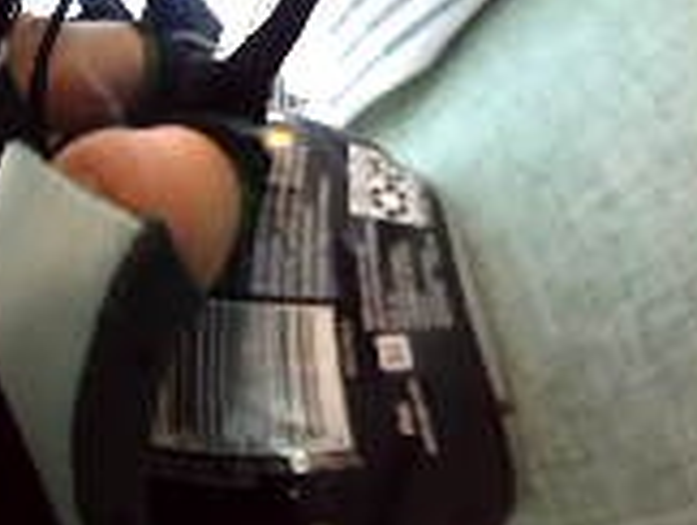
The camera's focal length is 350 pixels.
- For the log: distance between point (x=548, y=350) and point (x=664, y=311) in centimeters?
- 2.9cm
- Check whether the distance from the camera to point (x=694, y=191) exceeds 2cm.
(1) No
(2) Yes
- 2
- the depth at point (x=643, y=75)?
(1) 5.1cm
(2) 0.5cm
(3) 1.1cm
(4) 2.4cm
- 1
